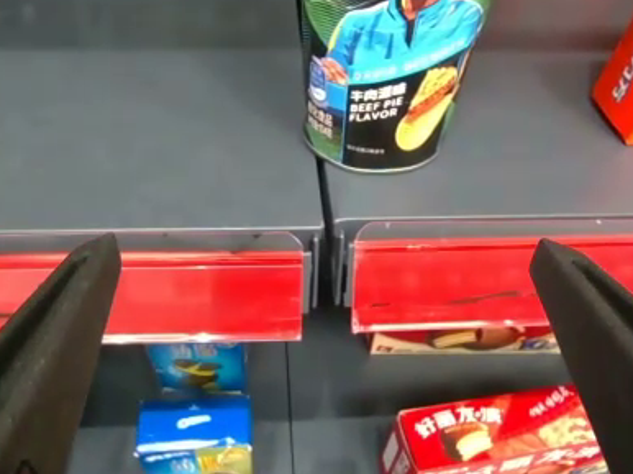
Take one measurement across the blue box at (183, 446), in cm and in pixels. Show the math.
Actual size: about 9.1 cm
Endpoints: (136, 449), (249, 444)
Apparent size = sqrt((249 - 136)^2 + (449 - 444)^2) = 113 px
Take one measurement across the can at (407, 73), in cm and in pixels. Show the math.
Actual size: about 6.0 cm
Endpoints: (307, 73), (463, 73)
Apparent size = 463 - 307 = 156 px
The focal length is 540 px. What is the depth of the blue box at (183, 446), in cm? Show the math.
Depth = focal length * actual size / apparent size = 540 * 9.1 / 113 = 43.5 cm
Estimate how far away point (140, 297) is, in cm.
21.3
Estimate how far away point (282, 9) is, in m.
0.323
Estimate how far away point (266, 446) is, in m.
0.552
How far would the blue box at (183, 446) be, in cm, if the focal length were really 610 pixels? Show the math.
Depth = focal length * actual size / apparent size = 610 * 9.1 / 113 = 49.1 cm
